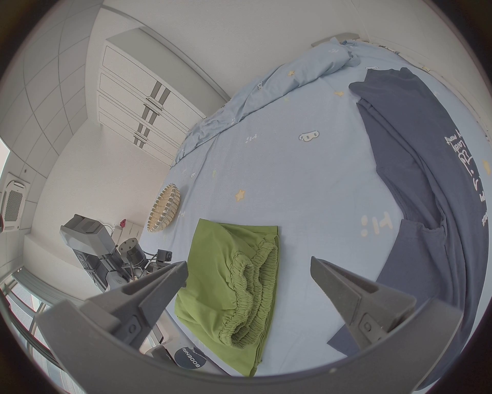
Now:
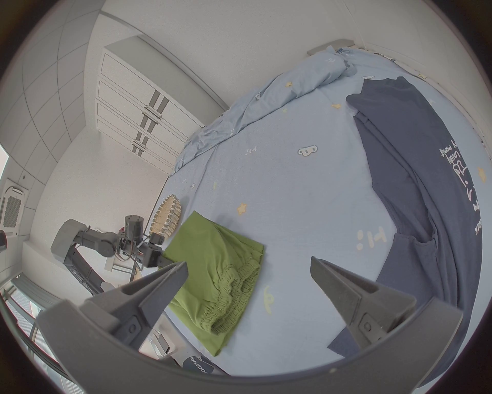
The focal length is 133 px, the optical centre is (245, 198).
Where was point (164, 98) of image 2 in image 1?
[166, 89]
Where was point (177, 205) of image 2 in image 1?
[176, 194]
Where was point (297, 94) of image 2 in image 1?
[300, 82]
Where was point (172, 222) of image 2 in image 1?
[170, 210]
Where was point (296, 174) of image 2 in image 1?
[296, 159]
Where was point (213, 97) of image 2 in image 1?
[216, 89]
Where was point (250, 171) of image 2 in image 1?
[249, 158]
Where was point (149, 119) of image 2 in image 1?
[150, 110]
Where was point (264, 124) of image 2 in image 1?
[266, 113]
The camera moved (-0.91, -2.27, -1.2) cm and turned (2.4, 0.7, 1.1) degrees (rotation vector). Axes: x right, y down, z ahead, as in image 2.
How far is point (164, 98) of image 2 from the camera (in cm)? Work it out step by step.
Match in image 1: (166, 89)
Lens distortion: too large to triangulate
Depth ≈ 101.5 cm
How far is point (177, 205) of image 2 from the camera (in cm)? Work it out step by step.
Match in image 1: (176, 194)
Lens distortion: small
Corrected for the turn = (176, 194) rotated by (-2.4, -0.7, -1.1) degrees = (174, 201)
Disparity in y = 201 - 205 = -4 px, too small to triangulate
Depth ≈ 61.4 cm
